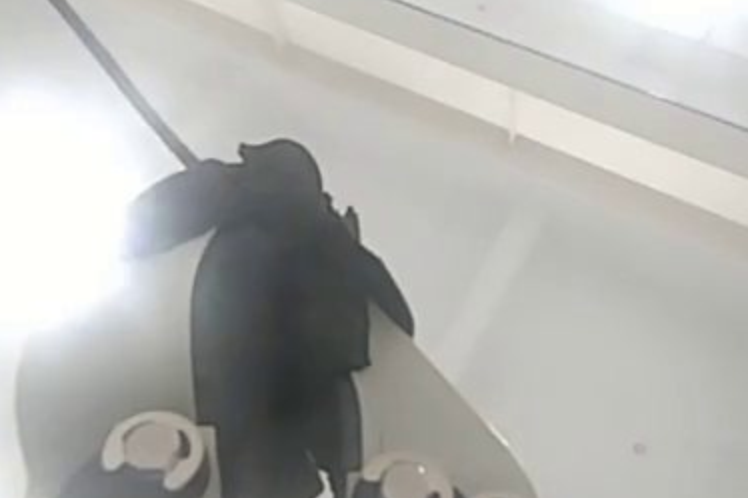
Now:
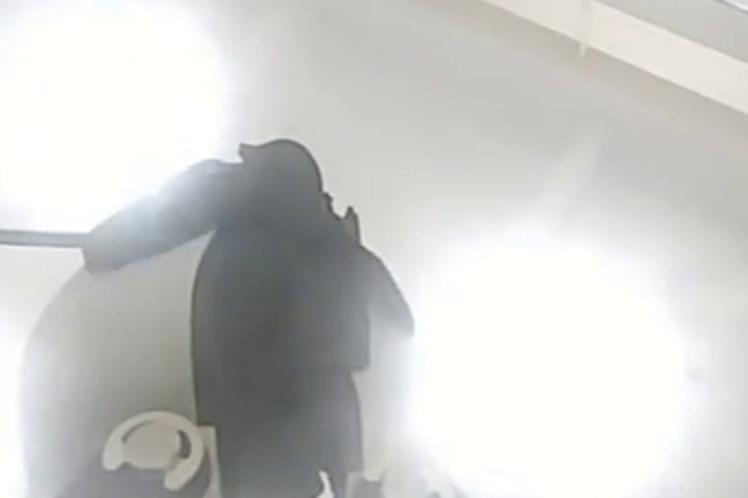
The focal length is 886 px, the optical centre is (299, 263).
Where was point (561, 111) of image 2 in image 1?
[494, 195]
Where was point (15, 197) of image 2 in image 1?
out of view
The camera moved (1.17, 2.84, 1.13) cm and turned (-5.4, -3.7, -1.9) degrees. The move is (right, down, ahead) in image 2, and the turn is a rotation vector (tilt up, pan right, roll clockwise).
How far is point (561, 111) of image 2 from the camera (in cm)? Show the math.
Match in image 1: (494, 195)
Lens distortion: small
Without the rotation = (494, 195) rotated by (5.4, 3.7, 1.9) degrees = (561, 116)
Disparity in y = 116 - 111 = 5 px, too small to triangulate
Depth by eye ≈ 556.0 cm
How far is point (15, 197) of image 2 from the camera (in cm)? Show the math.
Match in image 1: out of view, so can't triangulate
Depth by eye ≈ 597.0 cm
